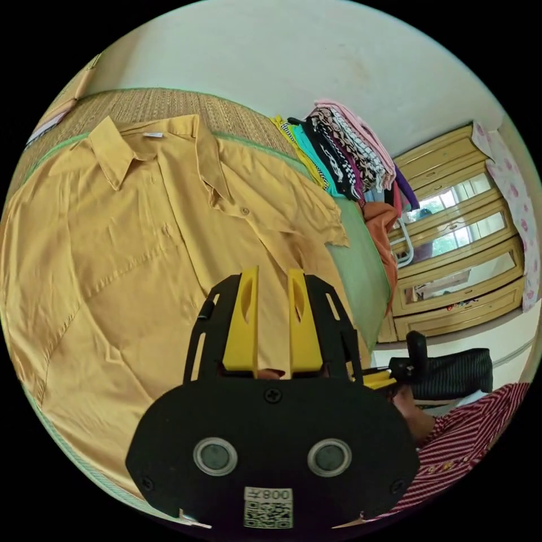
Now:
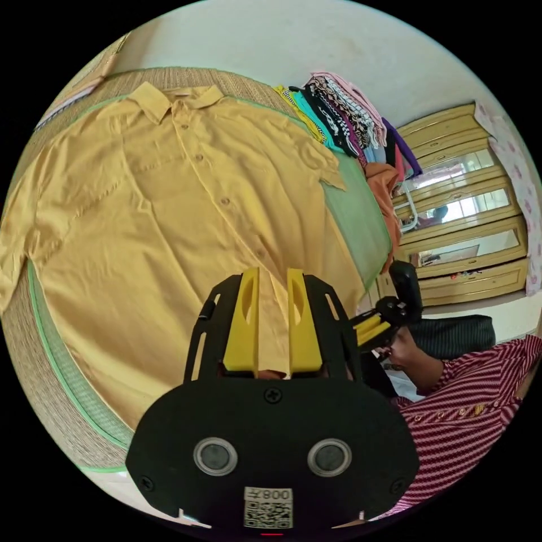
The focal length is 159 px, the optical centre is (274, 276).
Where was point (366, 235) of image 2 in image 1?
[367, 295]
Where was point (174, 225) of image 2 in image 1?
[153, 370]
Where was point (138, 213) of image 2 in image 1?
[107, 356]
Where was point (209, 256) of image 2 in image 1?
hidden
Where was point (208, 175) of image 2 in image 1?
[186, 284]
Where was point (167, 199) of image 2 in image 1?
[136, 333]
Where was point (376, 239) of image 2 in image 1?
[376, 293]
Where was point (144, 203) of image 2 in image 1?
[109, 342]
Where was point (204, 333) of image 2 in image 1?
on the gripper
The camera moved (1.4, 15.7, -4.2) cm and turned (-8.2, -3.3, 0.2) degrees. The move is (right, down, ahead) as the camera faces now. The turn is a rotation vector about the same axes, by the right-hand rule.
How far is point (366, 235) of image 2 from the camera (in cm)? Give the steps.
In image 1: (367, 295)
Lens distortion: too large to triangulate
Depth by eye ≈ 56.2 cm
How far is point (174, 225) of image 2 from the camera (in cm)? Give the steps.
In image 1: (153, 370)
Lens distortion: too large to triangulate
Depth by eye ≈ 19.0 cm
